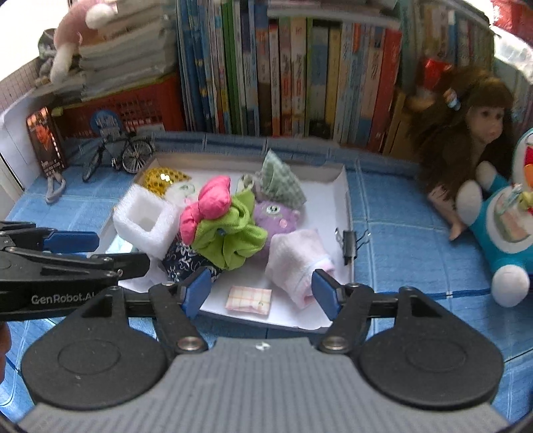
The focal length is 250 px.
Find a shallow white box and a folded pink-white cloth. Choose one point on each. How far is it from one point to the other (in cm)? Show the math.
Shallow white box: at (336, 199), depth ≈ 32.4 cm
Folded pink-white cloth: at (296, 260), depth ≈ 21.2 cm
Offset across the image ≈ 9.1 cm
Depth offset = 32.4 - 21.2 = 11.2 cm
Straight-line distance = √(offset across the image² + depth offset²) = √(9.1² + 11.2²) = 14.4 cm
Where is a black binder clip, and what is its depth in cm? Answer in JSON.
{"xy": [350, 242], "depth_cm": 24.8}
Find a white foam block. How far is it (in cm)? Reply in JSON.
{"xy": [143, 223], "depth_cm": 22.0}
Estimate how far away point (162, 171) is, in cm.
32.9
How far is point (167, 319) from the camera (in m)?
0.067
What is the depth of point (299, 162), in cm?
35.7
